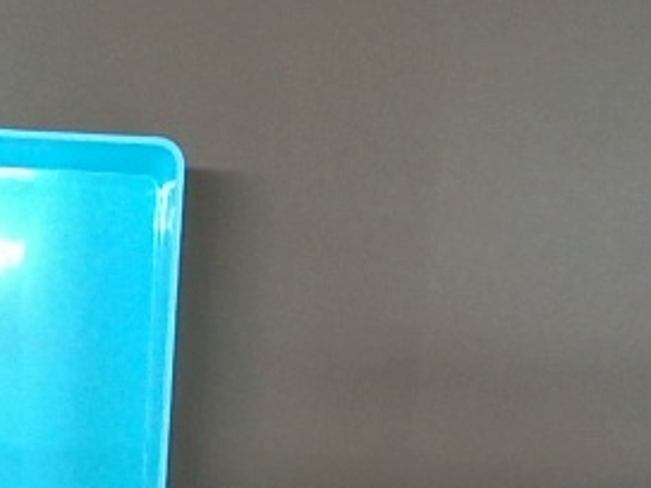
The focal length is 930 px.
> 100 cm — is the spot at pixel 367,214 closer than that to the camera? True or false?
True
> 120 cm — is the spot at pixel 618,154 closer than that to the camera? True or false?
True
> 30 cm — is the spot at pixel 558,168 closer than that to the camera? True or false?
False
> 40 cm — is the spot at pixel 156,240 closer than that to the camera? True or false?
False
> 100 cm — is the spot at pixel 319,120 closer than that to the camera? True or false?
True
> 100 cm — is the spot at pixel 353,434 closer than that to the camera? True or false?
True
